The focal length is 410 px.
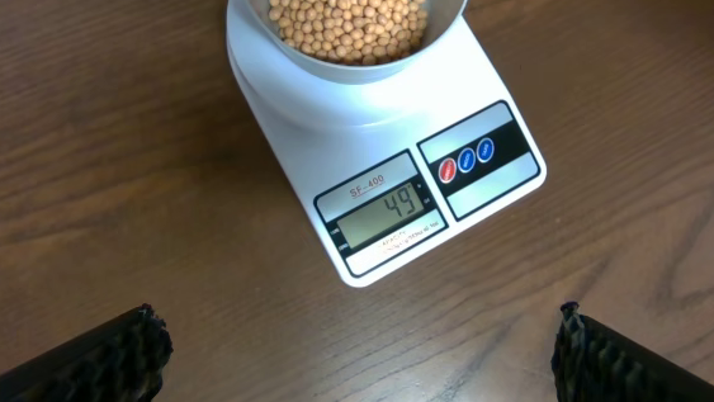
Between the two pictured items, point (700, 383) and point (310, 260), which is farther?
point (310, 260)

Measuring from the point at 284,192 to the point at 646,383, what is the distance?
0.736ft

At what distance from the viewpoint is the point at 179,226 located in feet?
0.855

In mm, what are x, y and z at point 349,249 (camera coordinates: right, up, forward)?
(-4, -29, 248)

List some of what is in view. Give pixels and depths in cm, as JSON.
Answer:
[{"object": "scale", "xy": [488, 154], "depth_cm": 26.2}]

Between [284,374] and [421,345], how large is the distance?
8.6 cm

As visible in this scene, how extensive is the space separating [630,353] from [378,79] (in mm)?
190

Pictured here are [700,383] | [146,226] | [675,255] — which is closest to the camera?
[700,383]

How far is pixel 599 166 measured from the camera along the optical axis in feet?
0.938

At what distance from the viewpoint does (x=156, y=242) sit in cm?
25.8

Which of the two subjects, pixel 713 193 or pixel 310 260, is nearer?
pixel 310 260

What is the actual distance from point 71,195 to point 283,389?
0.585 feet

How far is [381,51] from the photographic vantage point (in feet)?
0.767

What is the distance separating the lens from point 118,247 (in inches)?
10.09

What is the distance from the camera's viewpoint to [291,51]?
0.207 meters

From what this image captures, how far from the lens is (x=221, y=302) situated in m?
0.255

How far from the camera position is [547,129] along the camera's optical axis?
0.287m

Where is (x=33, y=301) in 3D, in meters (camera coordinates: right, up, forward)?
(-0.193, -0.060, 0.249)
